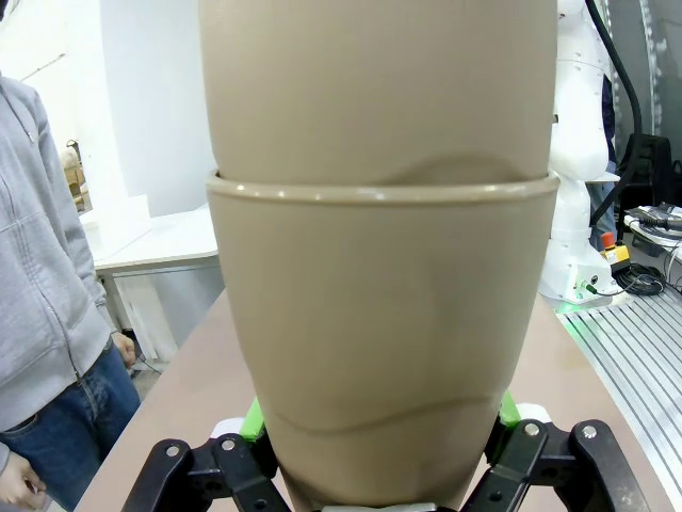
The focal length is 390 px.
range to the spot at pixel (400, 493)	8.5cm
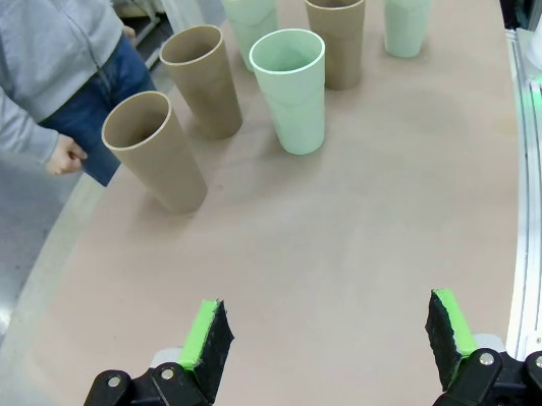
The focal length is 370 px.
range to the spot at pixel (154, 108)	42.1cm
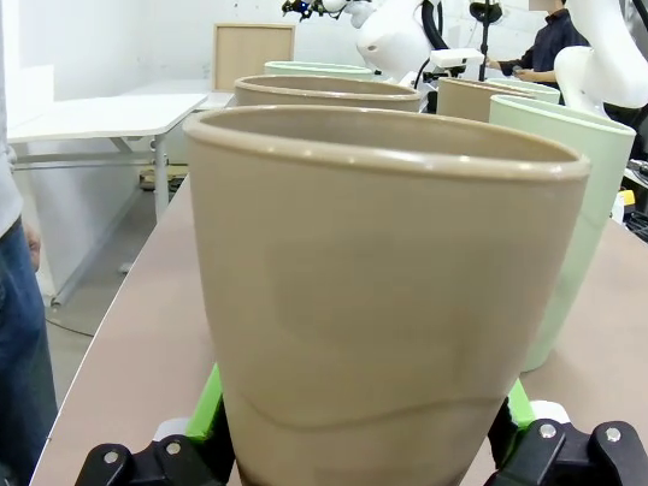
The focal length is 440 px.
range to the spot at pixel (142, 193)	314.7cm
